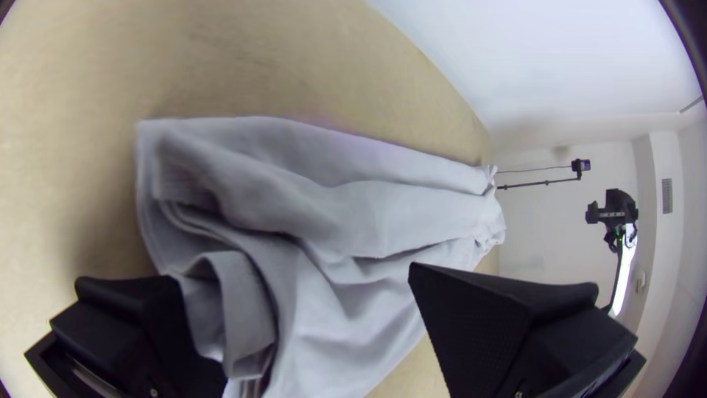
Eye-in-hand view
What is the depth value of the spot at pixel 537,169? The spot at pixel 537,169 sits about 51.4 inches away.
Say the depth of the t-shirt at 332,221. Roughly 4.7 inches from the viewpoint.
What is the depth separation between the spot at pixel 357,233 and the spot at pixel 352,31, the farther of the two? Just about 1.7 inches.
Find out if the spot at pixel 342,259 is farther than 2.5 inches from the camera Yes
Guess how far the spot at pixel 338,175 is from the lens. Roughly 5.4 inches.
